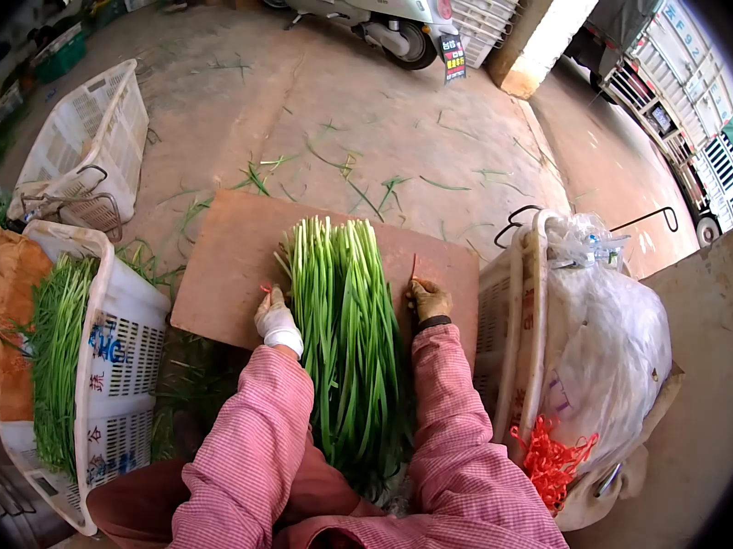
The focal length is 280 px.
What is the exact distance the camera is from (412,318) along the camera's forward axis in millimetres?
518

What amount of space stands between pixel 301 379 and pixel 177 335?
55.8cm

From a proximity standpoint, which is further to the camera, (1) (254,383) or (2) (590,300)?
(2) (590,300)

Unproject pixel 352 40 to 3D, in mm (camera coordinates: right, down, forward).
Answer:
(-67, -1473, 1309)

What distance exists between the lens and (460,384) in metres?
0.37

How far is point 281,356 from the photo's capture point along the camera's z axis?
32.4 centimetres

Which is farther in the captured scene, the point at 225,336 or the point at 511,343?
the point at 511,343

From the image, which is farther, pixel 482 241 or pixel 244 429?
pixel 482 241

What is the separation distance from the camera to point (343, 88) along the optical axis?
1137 mm

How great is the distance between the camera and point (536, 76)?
1272 mm

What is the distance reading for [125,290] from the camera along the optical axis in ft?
1.33

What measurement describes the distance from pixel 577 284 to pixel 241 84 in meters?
1.48

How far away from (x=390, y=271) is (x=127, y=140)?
1002 mm

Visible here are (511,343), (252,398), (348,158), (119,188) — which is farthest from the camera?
(348,158)

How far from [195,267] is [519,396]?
66.7 centimetres

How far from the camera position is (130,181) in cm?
68.4

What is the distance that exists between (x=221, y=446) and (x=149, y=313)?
0.49 metres

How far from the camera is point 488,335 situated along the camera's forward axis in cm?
62.2

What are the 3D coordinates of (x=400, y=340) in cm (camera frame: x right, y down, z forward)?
(6.0, 11.4, 47.8)

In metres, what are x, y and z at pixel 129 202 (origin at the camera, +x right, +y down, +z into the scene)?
(-0.806, -0.253, 0.683)

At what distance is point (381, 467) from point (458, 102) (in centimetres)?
164.3

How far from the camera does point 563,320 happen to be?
402 mm

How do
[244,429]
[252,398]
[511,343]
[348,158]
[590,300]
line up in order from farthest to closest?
[348,158] > [511,343] > [590,300] > [252,398] > [244,429]
